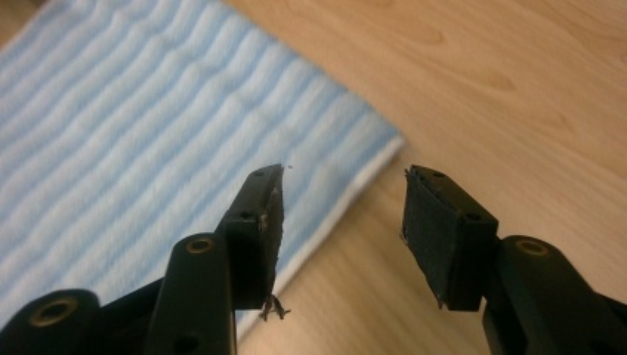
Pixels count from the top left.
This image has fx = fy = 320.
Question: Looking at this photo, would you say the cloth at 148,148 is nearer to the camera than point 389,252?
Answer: No

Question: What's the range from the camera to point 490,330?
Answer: 6.9 centimetres from the camera.

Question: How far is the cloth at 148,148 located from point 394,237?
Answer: Around 16.2 centimetres, point to point.

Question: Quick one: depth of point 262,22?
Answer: Point 262,22 sits about 22.4 centimetres away.

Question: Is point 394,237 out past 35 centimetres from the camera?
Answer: No

